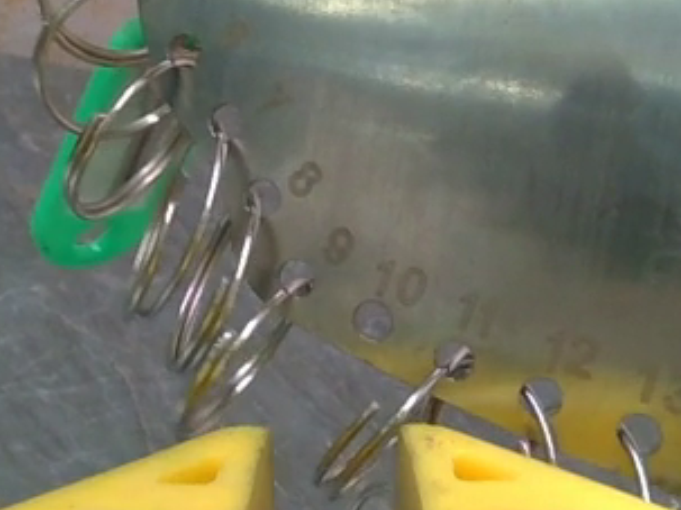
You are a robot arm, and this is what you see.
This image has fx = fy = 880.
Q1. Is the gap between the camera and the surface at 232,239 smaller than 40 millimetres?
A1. no

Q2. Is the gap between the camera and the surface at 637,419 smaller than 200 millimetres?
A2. yes

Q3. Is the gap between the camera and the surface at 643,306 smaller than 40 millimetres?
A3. no

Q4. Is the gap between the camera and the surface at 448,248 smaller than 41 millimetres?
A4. no

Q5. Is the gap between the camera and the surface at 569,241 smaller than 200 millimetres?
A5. yes

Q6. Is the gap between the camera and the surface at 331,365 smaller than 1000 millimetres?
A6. yes

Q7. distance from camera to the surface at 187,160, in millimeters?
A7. 105

